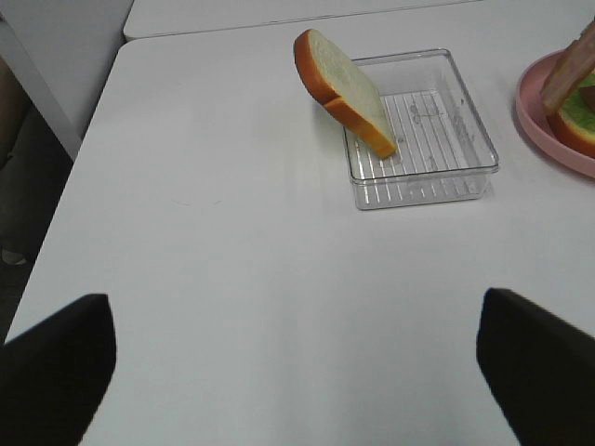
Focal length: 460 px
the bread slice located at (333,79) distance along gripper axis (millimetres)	344
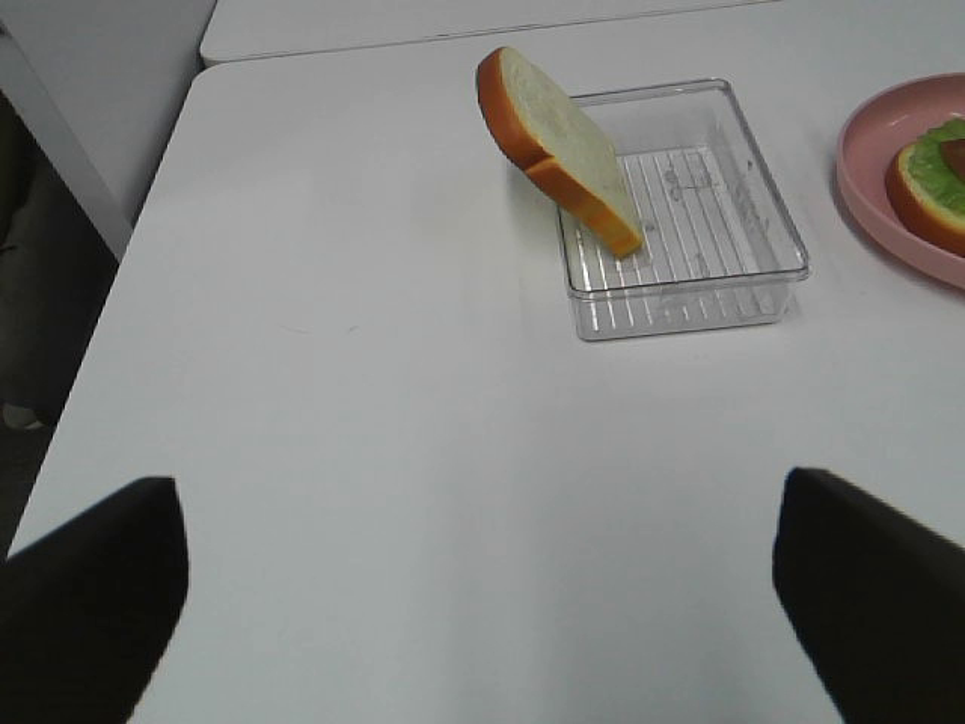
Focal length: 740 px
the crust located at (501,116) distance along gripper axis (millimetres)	332
